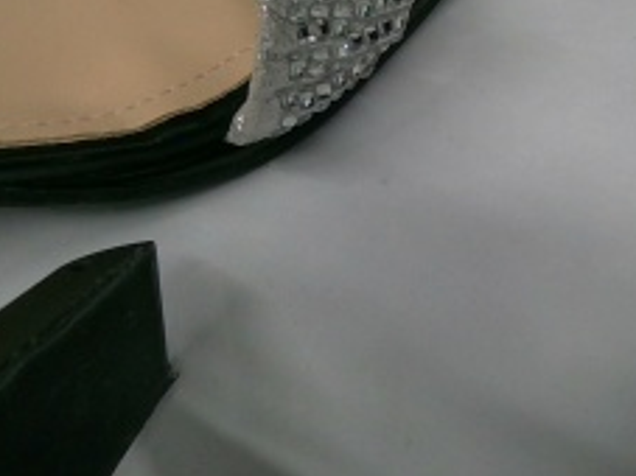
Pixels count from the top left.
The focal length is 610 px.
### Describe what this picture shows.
It shows part of a shoe with a tan insole, dark edge and sparkly silver strap on a pale surface, with a dark angular piece at the lower left.

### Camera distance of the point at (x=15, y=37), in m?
0.107 m

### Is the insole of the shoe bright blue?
No, the insole is tan.

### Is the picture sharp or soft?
The picture is rather soft and grainy, with fine details slightly blurred.

